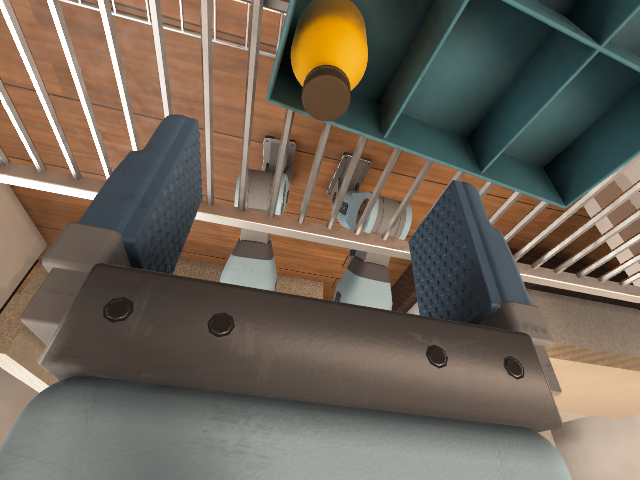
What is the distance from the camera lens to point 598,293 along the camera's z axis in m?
0.455

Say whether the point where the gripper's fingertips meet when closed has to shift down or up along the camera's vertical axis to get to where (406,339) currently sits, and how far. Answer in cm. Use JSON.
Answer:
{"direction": "down", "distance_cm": 4.0}

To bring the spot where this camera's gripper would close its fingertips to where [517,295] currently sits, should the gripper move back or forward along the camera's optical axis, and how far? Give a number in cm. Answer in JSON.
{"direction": "back", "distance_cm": 3.7}

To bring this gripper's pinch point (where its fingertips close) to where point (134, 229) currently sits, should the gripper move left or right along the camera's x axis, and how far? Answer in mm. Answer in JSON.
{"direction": "left", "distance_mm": 43}

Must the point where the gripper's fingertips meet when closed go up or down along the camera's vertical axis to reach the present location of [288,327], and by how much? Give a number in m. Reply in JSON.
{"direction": "down", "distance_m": 0.036}

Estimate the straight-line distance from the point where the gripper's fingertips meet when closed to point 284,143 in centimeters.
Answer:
19.6

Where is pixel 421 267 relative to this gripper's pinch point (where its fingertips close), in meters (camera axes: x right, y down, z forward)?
(0.040, 0.030, 0.002)

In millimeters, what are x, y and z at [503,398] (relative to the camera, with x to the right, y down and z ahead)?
(36, 31, 66)

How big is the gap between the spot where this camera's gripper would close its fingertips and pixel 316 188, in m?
1.363

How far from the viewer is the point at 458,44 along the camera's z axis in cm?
23.5

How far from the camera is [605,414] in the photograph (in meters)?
2.004

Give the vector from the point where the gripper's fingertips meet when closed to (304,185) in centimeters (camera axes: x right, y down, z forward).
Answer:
(-6.8, -22.0, 133.6)

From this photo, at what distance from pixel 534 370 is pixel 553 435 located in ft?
11.936

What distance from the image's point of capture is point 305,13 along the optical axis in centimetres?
20.7

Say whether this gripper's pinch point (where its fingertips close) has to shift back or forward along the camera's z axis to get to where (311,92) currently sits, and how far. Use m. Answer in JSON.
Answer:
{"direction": "forward", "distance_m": 0.043}

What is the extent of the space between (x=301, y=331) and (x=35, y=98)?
5.344 ft

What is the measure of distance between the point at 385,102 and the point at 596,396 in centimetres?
224.6

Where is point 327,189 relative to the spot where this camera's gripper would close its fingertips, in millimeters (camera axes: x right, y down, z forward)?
(33, -201, 1326)

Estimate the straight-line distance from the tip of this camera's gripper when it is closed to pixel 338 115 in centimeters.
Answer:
7.1

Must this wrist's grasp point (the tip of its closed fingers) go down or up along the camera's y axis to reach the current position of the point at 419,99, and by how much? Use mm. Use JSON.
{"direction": "up", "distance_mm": 93}
